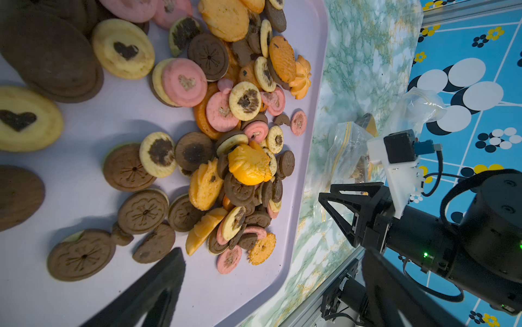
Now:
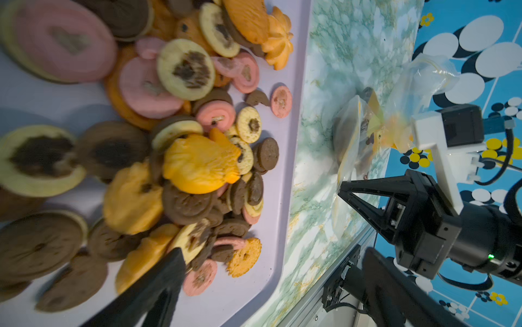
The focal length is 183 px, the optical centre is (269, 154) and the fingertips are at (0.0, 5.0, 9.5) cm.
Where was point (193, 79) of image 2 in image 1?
[248, 107]
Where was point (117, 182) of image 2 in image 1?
[200, 171]
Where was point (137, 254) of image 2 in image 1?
[201, 226]
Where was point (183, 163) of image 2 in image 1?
[243, 162]
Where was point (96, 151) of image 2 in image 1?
[185, 151]
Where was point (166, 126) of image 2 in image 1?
[229, 137]
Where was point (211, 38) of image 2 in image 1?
[261, 79]
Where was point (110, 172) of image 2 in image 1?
[190, 166]
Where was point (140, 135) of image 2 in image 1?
[209, 142]
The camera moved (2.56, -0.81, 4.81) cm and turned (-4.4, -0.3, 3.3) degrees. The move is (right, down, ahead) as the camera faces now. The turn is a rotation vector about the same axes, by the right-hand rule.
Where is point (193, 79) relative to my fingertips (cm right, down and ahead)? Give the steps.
In image 1: (248, 107)
Lens distortion: small
With the camera's turn undone = (248, 107) rotated by (4.4, 0.3, -3.3) degrees = (245, 93)
Shift in x = 245 − 193 = 52 px
Pixels from centre = 245 − 269 = -24 px
Depth = (focal length × move right − pixels from centre × move ahead) ÷ shift = (183 × 2.56 − (-24) × 4.81) ÷ 52 = (468.48 − (-115.44)) ÷ 52 = 583.92 ÷ 52 = 11.2 cm
Right of the camera ≈ -4.7 cm
Down from the camera ≈ -4.3 cm
From the fingertips = (right, down, depth) − fingertips = (-4.7, -4.3, 11.2) − (0.0, 5.0, 9.5) = (-4.7, -9.3, 1.7) cm
Between the fingers? no
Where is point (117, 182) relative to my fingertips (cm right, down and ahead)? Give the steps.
In image 1: (200, 171)
Lens distortion: small
With the camera's turn undone = (200, 171) rotated by (4.4, 0.3, -3.3) degrees = (202, 161)
Shift in x = 202 − 117 = 85 px
Pixels from centre = 202 − 269 = -67 px
Depth = (focal length × move right − pixels from centre × move ahead) ÷ shift = (183 × 2.56 − (-67) × 4.81) ÷ 85 = (468.48 − (-322.27)) ÷ 85 = 790.75 ÷ 85 = 9.3 cm
Right of the camera = (x − centre x) × depth ÷ focal length = (117 − 269) × 9.3 ÷ 183 = -7.7 cm
Down from the camera = (y − centre y) × depth ÷ focal length = (182 − 154) × 9.3 ÷ 183 = 1.4 cm
From the fingertips = (right, down, depth) − fingertips = (-7.7, 1.4, 9.3) − (0.0, 5.0, 9.5) = (-7.7, -3.6, -0.2) cm
Between the fingers? no
